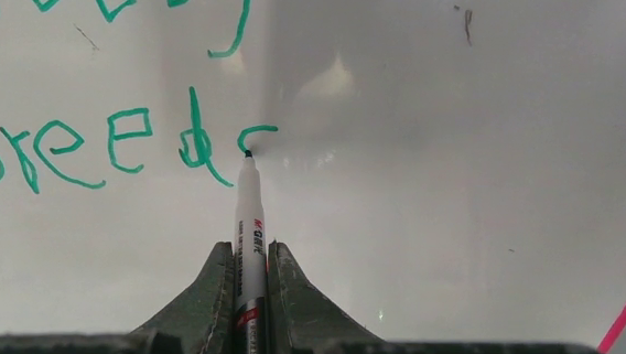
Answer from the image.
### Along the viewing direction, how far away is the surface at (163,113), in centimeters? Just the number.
18.2

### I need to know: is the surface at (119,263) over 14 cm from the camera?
yes

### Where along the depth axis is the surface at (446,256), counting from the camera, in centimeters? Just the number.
22.9

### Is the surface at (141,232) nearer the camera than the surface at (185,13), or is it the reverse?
surface at (185,13)

